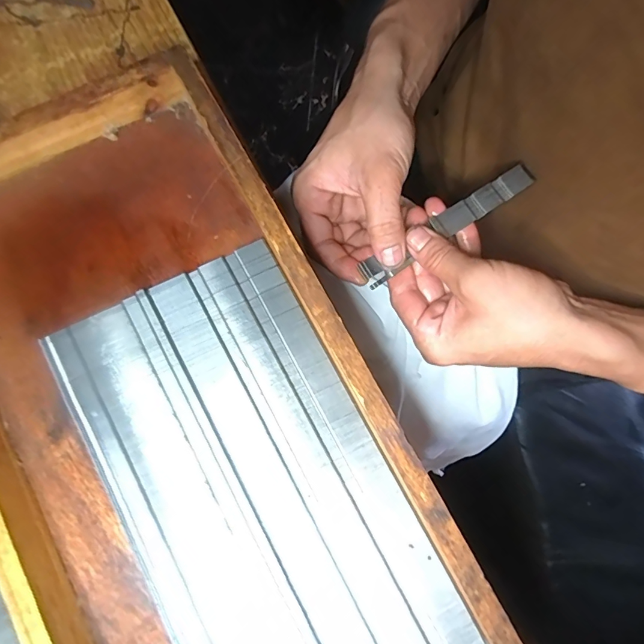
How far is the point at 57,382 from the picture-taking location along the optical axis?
0.236 meters

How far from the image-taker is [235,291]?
0.245 metres

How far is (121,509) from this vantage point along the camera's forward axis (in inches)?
8.85

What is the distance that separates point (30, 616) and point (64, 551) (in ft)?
0.108

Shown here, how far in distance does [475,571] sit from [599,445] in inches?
21.15

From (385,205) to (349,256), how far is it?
1.91 inches

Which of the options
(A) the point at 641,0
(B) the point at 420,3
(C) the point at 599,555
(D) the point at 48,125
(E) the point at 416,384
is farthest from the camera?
(C) the point at 599,555

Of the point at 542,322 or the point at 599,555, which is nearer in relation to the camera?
the point at 542,322

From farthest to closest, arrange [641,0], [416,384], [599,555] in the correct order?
[599,555] > [416,384] > [641,0]

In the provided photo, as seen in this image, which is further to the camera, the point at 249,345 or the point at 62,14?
the point at 62,14

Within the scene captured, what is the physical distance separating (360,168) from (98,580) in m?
0.277

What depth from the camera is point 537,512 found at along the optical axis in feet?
2.065

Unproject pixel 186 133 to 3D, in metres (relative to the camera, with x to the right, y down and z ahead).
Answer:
(-0.085, -0.118, 0.265)

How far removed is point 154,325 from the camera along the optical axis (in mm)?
238

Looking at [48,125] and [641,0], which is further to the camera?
[48,125]

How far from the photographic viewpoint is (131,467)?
22.9 centimetres

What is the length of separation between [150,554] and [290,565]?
0.073 meters

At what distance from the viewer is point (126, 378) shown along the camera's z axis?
0.236 m

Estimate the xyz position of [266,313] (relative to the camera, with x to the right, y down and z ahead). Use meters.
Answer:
(-0.032, -0.005, 0.245)

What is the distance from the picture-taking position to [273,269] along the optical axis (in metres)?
0.248

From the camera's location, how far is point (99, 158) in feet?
0.859

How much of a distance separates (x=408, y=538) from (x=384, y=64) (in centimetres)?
28.9

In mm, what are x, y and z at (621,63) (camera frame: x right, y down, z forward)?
(155, -133, 218)
